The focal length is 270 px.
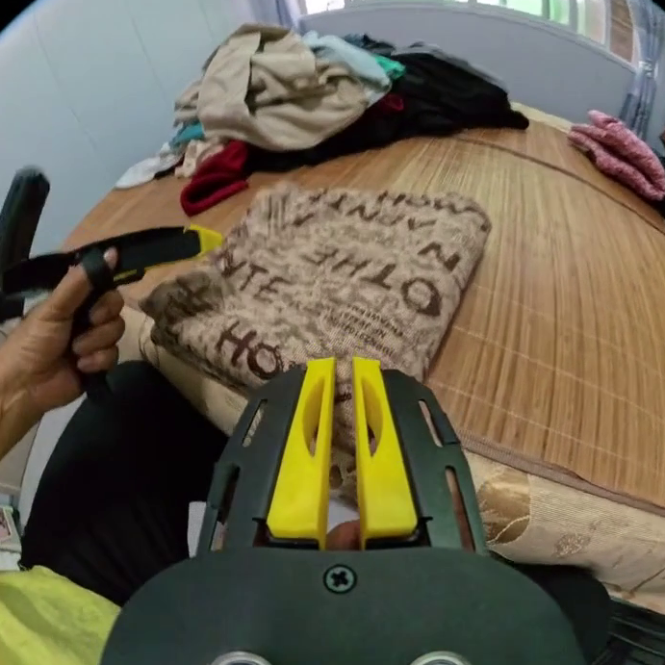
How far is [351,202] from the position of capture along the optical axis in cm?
33.3

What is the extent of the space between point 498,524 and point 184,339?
336 mm

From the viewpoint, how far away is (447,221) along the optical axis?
0.272 m

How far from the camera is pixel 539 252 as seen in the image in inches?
12.08

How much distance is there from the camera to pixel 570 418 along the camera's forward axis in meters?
0.182

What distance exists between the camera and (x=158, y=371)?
1.061 feet

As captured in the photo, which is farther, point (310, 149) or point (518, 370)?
point (310, 149)

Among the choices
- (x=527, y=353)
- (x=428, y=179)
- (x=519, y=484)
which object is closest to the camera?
(x=519, y=484)

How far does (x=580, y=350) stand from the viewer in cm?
21.7

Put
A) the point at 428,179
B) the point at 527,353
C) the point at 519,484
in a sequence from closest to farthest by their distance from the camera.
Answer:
the point at 519,484 < the point at 527,353 < the point at 428,179

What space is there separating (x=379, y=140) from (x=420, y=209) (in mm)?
392

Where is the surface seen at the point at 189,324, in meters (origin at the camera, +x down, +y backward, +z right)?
(-0.012, -0.251, -0.144)

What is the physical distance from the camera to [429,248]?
25.2cm

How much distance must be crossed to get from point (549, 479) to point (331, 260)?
11.46 inches

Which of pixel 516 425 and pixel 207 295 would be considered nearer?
pixel 516 425

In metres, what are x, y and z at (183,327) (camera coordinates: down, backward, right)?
(-0.009, -0.252, -0.152)

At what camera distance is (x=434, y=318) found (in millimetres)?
214

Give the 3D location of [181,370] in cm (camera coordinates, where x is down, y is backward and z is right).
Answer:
(4.0, -29.3, -18.2)

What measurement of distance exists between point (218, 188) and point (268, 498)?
620 mm

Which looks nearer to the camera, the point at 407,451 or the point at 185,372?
the point at 407,451

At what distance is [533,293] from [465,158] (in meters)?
0.412

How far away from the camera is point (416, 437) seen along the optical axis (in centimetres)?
7.6

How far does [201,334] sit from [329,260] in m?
0.145
